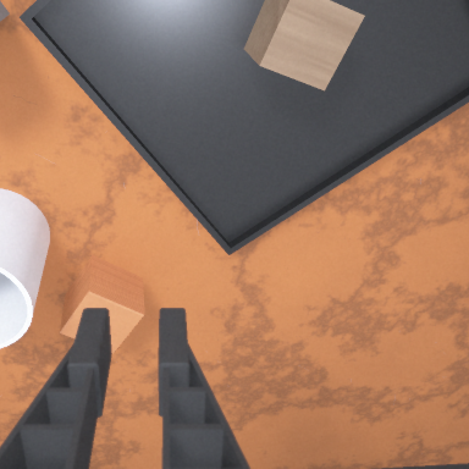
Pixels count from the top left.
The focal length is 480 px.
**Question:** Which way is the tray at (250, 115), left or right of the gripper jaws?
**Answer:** Should be right.

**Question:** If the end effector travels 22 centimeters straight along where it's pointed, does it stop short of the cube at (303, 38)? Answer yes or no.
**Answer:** no

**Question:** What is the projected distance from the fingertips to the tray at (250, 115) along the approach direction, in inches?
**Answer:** Close to 7.2 inches.

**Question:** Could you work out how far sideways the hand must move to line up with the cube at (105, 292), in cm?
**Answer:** Approximately 3.2 centimeters to the left.

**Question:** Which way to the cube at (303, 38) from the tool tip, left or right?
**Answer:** For the cube at (303, 38), it's right.

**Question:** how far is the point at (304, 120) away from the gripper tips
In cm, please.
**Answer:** My estimate: 21.3 centimeters.

